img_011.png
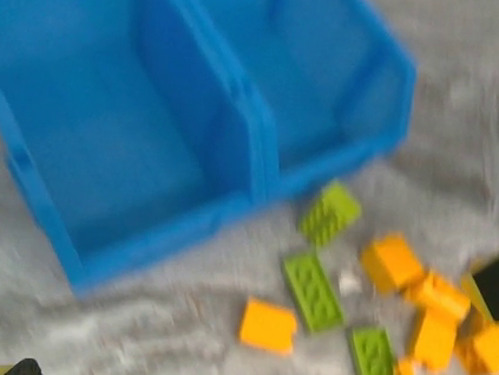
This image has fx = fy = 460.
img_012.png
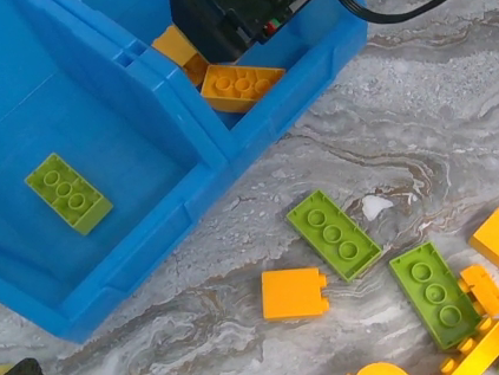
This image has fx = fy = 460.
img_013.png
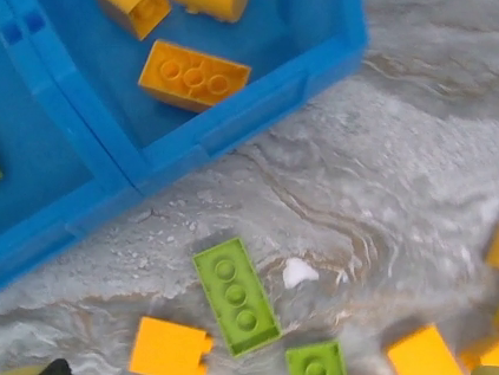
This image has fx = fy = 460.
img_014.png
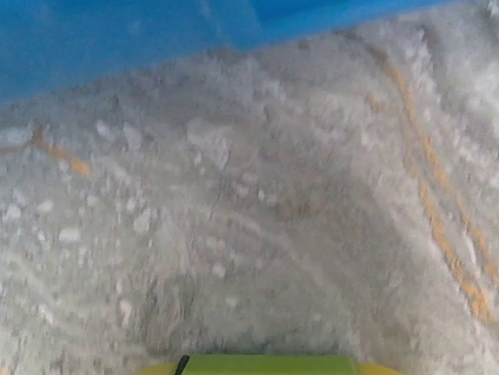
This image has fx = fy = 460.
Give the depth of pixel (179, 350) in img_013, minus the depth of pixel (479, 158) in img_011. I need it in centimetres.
-24.5 cm
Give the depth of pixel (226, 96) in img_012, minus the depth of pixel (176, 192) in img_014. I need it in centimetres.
27.8 cm
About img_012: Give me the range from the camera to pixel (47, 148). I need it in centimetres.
around 40.1 cm
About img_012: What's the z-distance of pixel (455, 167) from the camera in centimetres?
around 33.8 cm
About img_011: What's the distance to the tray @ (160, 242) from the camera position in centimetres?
around 32.1 cm
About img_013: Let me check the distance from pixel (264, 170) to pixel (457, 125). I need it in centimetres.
around 13.1 cm
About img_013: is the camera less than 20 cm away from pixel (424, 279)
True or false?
false
